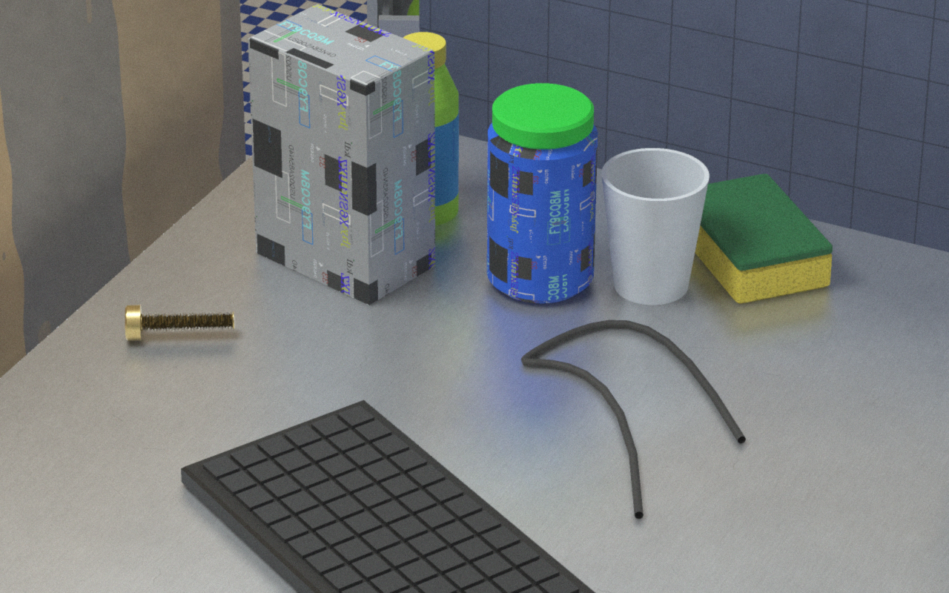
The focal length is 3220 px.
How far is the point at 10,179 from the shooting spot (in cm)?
209.7

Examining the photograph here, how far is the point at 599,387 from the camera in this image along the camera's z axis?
1998 millimetres

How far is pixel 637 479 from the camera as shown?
191.1 cm

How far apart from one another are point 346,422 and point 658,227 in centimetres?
25.2

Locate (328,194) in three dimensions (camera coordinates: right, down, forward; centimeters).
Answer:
(-9.4, -6.5, 206.8)

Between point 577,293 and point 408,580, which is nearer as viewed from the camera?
point 408,580

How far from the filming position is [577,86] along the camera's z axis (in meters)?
2.454

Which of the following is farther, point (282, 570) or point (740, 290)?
point (740, 290)

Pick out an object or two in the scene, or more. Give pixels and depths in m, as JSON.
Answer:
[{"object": "cup", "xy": [653, 222], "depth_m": 2.047}, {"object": "bolt", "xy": [171, 322], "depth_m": 2.045}]

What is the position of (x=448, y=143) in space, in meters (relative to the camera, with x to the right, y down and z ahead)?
(-0.017, -0.102, 2.149)

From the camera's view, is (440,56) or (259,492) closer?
(259,492)

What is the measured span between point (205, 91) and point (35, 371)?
36.3 cm

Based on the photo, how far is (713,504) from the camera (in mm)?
1899

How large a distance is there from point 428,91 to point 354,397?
0.207 meters

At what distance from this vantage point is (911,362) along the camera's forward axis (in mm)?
2032

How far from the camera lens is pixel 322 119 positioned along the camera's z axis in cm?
204.3

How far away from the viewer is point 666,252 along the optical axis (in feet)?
6.770

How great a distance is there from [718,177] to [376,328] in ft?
1.510
